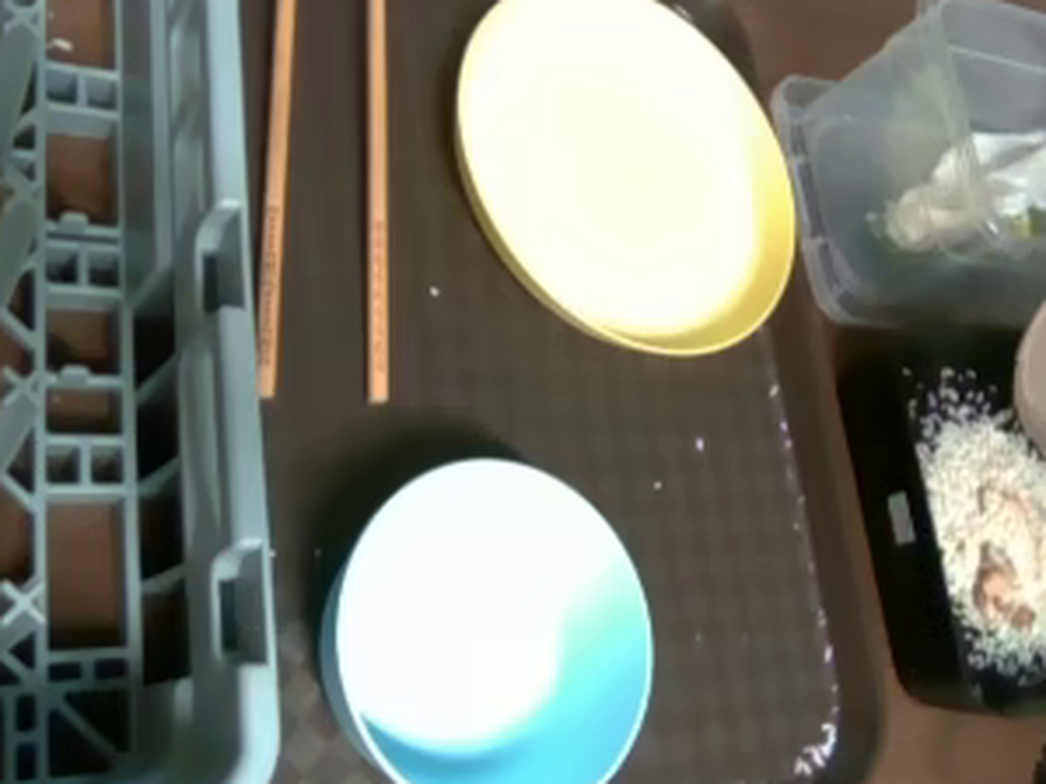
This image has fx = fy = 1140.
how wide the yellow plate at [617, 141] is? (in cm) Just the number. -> 18.4
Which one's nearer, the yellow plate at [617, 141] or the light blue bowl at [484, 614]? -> light blue bowl
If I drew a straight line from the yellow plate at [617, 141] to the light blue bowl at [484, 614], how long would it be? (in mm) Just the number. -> 232
